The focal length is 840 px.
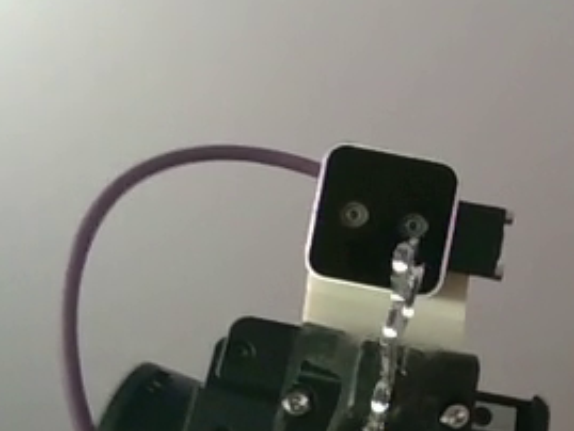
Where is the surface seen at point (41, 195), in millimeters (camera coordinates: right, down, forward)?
(-190, -16, 685)

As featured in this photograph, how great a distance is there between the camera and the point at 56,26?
66.5cm

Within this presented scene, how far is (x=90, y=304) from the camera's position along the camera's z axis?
2.248ft

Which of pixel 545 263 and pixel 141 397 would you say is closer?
pixel 141 397

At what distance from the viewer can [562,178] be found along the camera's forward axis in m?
0.66

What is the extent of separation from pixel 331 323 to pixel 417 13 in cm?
45.1

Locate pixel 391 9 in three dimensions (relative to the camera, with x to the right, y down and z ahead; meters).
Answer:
(0.082, -0.161, 0.650)

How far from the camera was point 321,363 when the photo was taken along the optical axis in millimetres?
216

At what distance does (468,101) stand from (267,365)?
466 millimetres

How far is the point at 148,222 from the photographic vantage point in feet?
2.21

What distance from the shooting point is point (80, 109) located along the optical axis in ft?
2.21

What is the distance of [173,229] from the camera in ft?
2.21

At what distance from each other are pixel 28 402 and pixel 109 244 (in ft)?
0.51

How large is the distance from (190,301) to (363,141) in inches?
7.38

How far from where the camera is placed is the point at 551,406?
68.8 centimetres

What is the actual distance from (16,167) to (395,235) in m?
0.50

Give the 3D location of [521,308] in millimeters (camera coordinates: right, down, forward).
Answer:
(196, 78, 679)

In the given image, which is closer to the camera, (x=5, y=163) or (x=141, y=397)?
(x=141, y=397)

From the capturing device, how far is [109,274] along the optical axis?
681 millimetres

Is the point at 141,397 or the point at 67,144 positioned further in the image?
the point at 67,144

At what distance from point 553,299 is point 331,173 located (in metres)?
0.48
